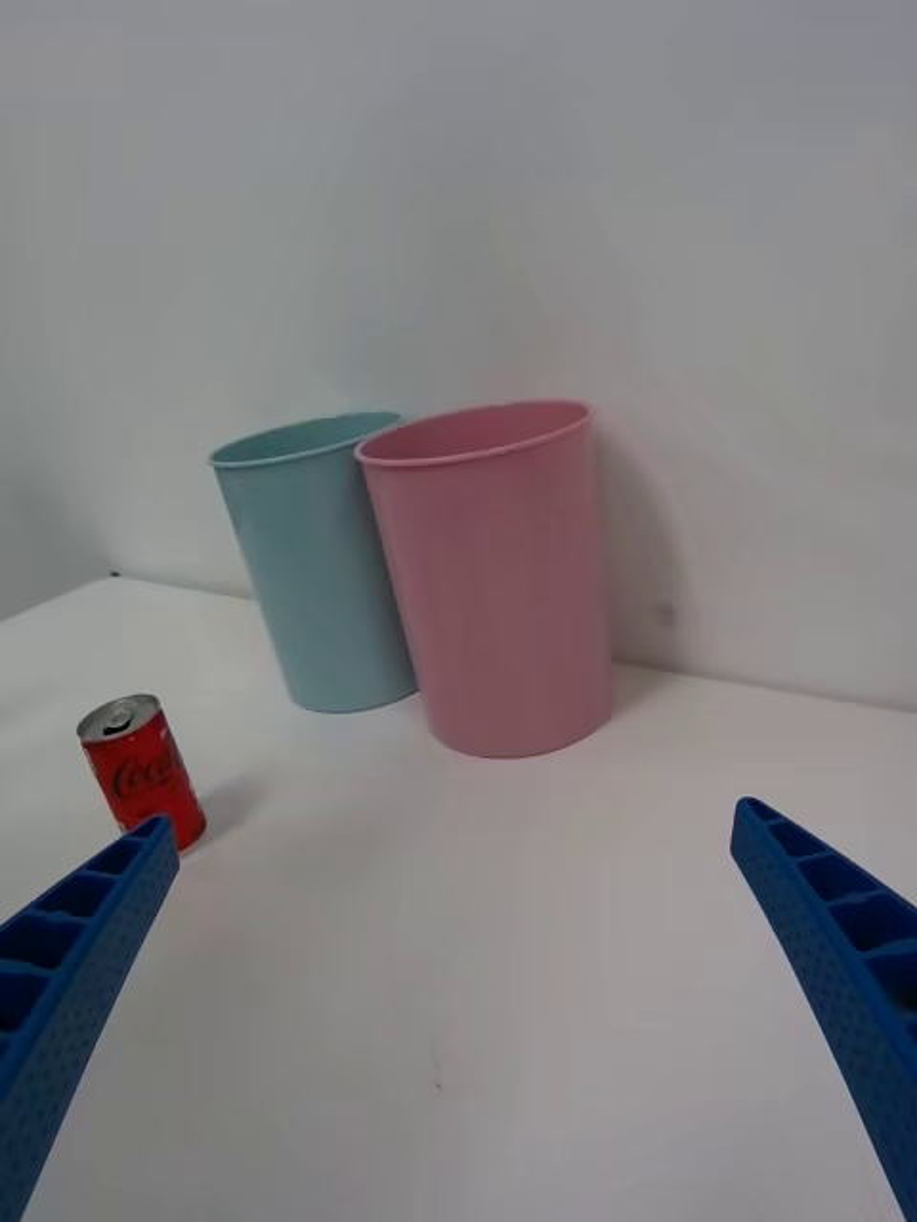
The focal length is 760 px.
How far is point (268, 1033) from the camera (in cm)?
36.7
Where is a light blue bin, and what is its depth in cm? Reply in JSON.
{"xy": [318, 562], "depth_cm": 57.7}
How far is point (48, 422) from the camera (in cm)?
107.1
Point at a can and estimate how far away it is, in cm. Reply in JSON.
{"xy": [140, 772], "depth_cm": 47.0}
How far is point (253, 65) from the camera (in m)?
0.598
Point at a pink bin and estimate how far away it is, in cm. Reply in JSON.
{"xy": [497, 573], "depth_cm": 47.8}
